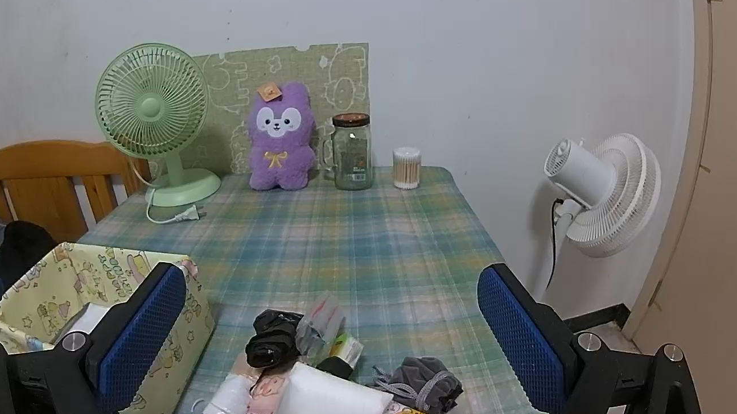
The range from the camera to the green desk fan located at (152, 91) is 54.7 cm.
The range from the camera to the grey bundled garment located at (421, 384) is 23.5 cm.
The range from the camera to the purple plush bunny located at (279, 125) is 68.5 cm.
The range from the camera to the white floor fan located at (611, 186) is 56.3 cm.
